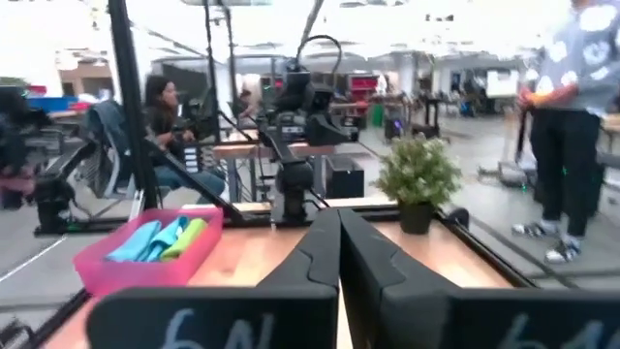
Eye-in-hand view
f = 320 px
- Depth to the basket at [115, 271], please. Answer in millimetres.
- roughly 539 millimetres
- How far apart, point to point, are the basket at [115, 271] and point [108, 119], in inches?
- roughly 87.1 inches
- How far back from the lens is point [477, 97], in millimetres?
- roughly 5305 millimetres
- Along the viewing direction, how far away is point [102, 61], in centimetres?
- roughly 448.1 centimetres
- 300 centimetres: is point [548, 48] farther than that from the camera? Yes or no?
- no
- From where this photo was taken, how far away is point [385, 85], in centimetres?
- roughly 519.2 centimetres
